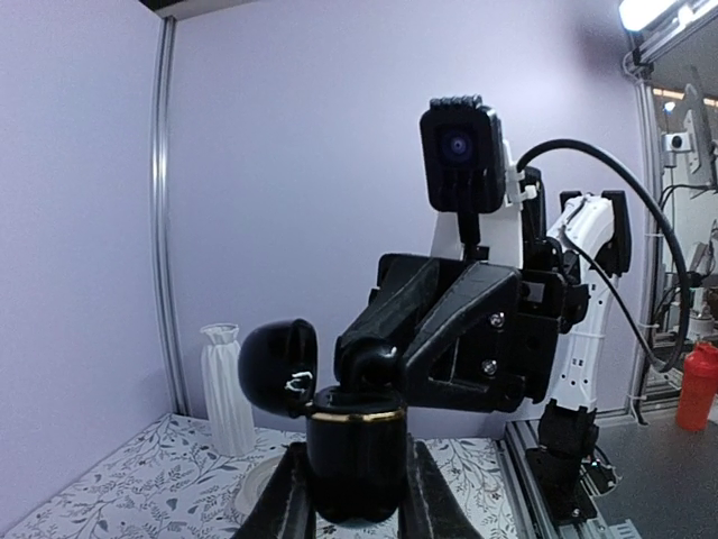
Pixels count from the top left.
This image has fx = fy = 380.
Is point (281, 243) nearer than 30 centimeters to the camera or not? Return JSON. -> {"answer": false}
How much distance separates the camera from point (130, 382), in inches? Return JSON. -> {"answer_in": 26.2}
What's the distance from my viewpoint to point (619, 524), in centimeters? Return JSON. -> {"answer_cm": 35.1}
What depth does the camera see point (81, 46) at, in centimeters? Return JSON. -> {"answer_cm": 48.9}
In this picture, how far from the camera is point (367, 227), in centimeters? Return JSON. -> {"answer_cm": 70.5}
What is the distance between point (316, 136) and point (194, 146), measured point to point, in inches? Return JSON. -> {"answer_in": 10.9}
